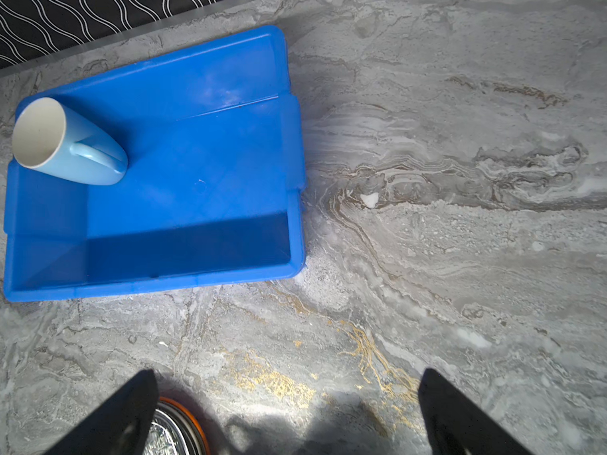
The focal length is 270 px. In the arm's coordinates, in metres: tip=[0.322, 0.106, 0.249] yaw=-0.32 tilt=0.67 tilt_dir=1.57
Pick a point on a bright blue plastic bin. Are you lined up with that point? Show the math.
Bright blue plastic bin: pixel (198, 220)
Going straight down, the gripper lands at: (330, 309)
Gap right in the image ≈ -0.178 m
Gap up in the image ≈ 0.109 m
Image right, in the arm's axes = (cos(yaw), sin(yaw)) = (cos(-0.32), sin(-0.32)) = (0.949, -0.315)
Image up, in the arm's axes = (-sin(yaw), cos(yaw)) = (0.315, 0.949)
Move = gap right × image right + gap up × image up = -0.178 × (0.949, -0.315) + 0.109 × (0.315, 0.949) = (-0.135, 0.160) m
Goal = tip + move = (0.322, 0.106) + (-0.135, 0.160) = (0.187, 0.266) m
Length of the move = √((-0.135)² + 0.160²) = 0.209 m
Lined up (within 0.02 m)? 0.209 ≥ 0.02, so no
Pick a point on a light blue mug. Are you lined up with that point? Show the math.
Light blue mug: pixel (62, 146)
Going straight down, the gripper lands at: (330, 309)
Gap right in the image ≈ -0.293 m
Gap up in the image ≈ 0.174 m
Image right, in the arm's axes = (cos(yaw), sin(yaw)) = (cos(-0.32), sin(-0.32)) = (0.949, -0.315)
Image up, in the arm's axes = (-sin(yaw), cos(yaw)) = (0.315, 0.949)
Move = gap right × image right + gap up × image up = -0.293 × (0.949, -0.315) + 0.174 × (0.315, 0.949) = (-0.223, 0.257) m
Goal = tip + move = (0.322, 0.106) + (-0.223, 0.257) = (0.099, 0.363) m
Length of the move = √((-0.223)² + 0.257²) = 0.340 m
Lined up (within 0.02 m)? 0.340 ≥ 0.02, so no
